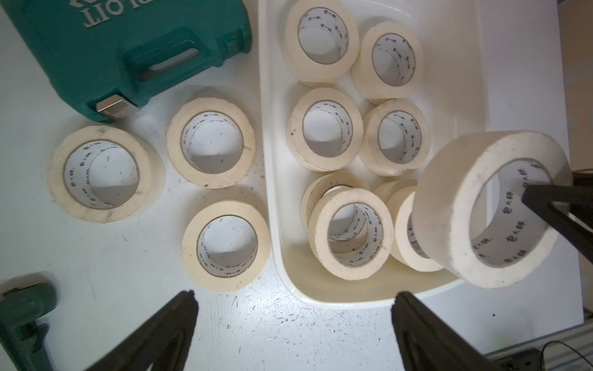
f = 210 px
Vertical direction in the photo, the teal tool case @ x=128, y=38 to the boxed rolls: down.
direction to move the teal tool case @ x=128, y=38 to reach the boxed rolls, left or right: right
